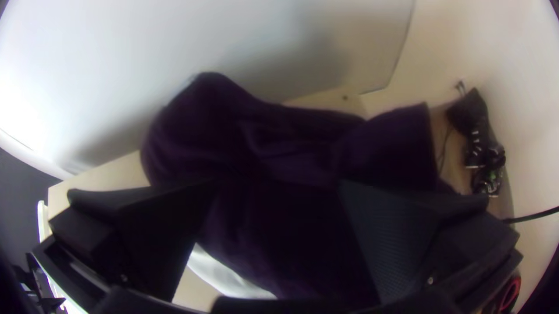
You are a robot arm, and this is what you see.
hey which is further back, the spot at pixel [356, 113] or the spot at pixel [119, 104] -> The spot at pixel [119, 104]
hey which is further back, the spot at pixel [248, 72] or the spot at pixel [286, 25] -> The spot at pixel [248, 72]
hey which is further back, the spot at pixel [273, 96] or the spot at pixel [227, 59] -> The spot at pixel [273, 96]
Estimate the camera's range to the spot at pixel [242, 286]. -> 14.3 cm
Taking depth into account, what's the distance between the spot at pixel [242, 286] and the spot at pixel [273, 96]? -> 51.8 cm
How far is the spot at pixel [119, 104] located from the spot at pixel [248, 72]? -> 39.6 cm
